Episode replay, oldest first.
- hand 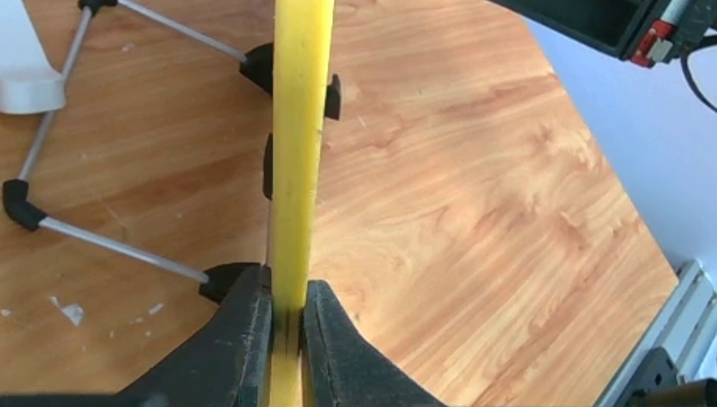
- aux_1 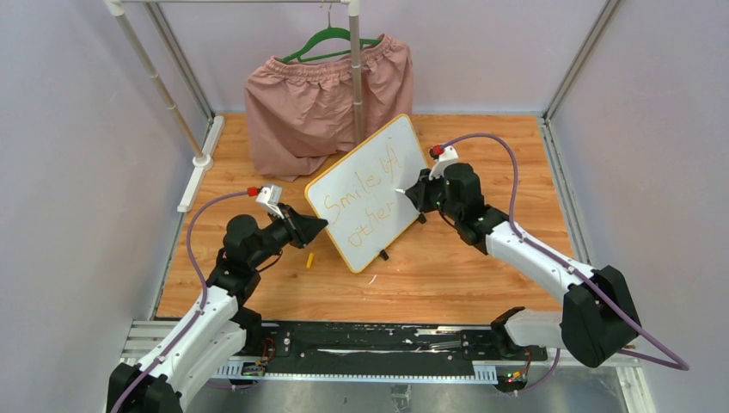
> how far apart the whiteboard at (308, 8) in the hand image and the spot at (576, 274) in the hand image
22.3 in
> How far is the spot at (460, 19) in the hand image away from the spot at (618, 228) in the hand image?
10.3 in
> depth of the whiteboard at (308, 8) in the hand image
3.2 in
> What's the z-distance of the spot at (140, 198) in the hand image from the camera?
13.2 in
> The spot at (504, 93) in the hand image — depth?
26.2 in
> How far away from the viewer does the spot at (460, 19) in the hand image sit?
26.3 in
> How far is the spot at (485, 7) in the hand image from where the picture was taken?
28.3 in
